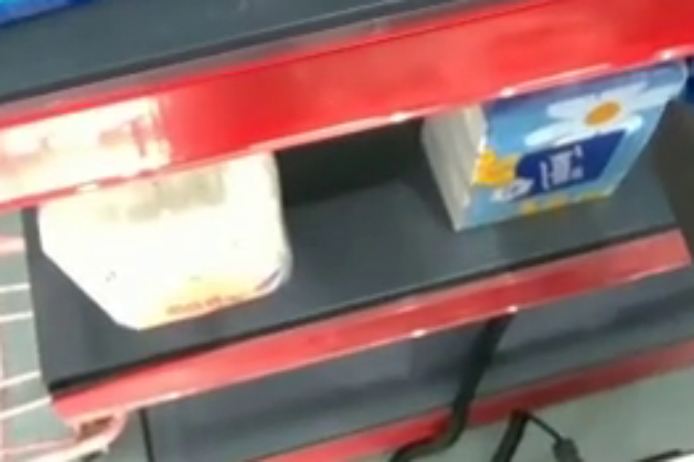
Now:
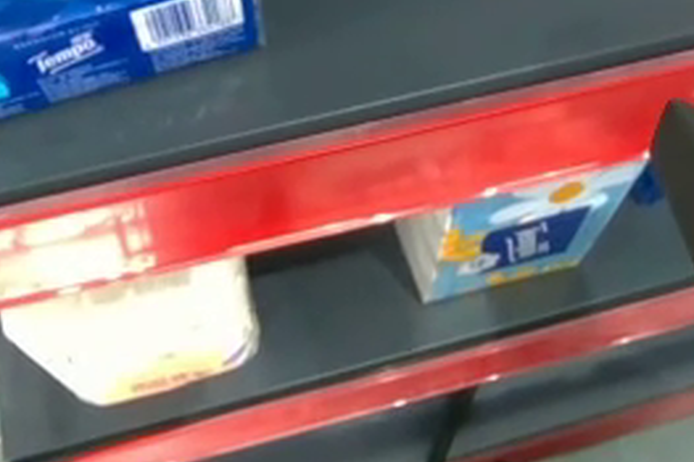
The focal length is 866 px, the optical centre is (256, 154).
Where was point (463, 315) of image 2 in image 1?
[493, 244]
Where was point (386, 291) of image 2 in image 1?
[419, 219]
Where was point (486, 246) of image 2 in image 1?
[520, 171]
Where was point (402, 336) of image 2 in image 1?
[431, 265]
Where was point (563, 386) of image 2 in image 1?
[592, 325]
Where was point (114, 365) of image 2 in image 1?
[151, 286]
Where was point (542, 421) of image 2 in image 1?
[570, 358]
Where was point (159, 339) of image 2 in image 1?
[194, 260]
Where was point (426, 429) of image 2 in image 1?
[454, 365]
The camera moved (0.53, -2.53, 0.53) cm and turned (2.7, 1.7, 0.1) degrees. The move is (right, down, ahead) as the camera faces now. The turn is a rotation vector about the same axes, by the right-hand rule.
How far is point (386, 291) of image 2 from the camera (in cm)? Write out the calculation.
Match in image 1: (419, 219)
Lens distortion: small
Corrected for the turn = (419, 219) rotated by (-2.7, -1.7, -0.1) degrees = (393, 260)
Disparity in y = 260 - 291 = -31 px
Pixels from centre = 260 - 154 = 106 px
Depth = (focal length × move down - pixels from centre × move ahead) / disparity = (866 × (-2.53) - 106 × 0.53) / (-31) = (-2190.98 - 56.18) / (-31) = -2247.16 / (-31) = 72.5 cm
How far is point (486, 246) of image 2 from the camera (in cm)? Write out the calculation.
Match in image 1: (520, 171)
Lens distortion: small
Corrected for the turn = (520, 171) rotated by (-2.7, -1.7, -0.1) degrees = (493, 211)
Disparity in y = 211 - 246 = -35 px
Pixels from centre = 211 - 154 = 57 px
Depth = (focal length × move down - pixels from centre × move ahead) / disparity = (866 × (-2.53) - 57 × 0.53) / (-35) = (-2190.98 - 30.21) / (-35) = -2221.19 / (-35) = 63.5 cm
